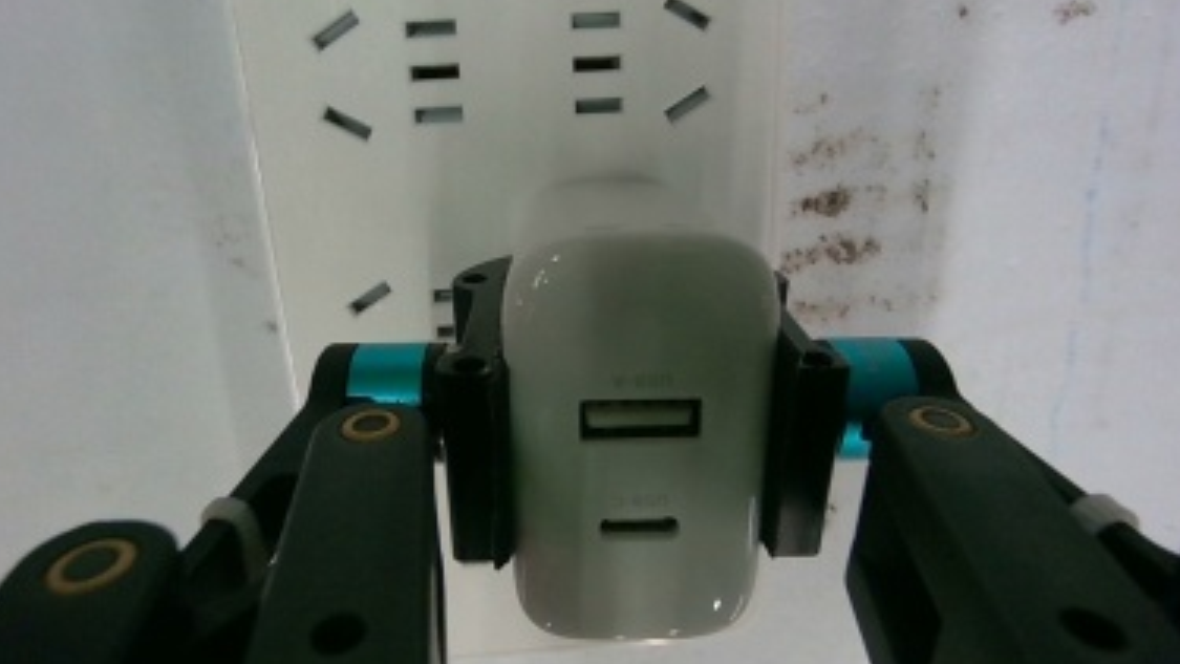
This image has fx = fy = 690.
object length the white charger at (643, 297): 0.067 metres
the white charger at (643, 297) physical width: 0.032 metres
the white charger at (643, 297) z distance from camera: 0.081 metres
